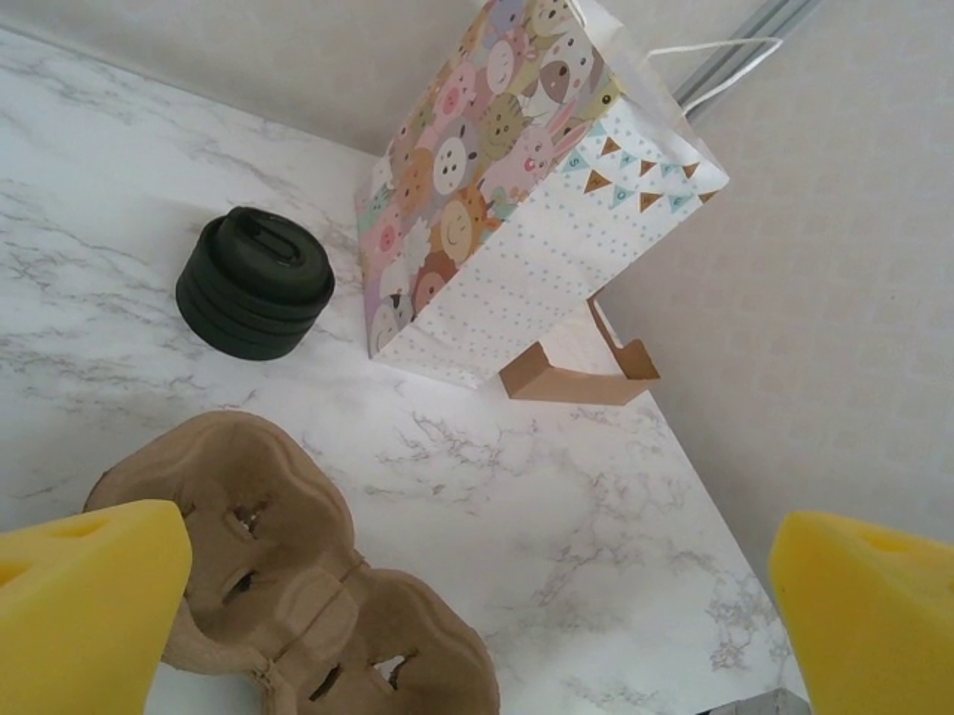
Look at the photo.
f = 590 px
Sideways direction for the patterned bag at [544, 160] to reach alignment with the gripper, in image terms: left.
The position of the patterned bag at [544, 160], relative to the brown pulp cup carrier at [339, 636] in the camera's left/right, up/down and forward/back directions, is 104 millimeters right, 246 millimeters up and 91 millimeters forward.
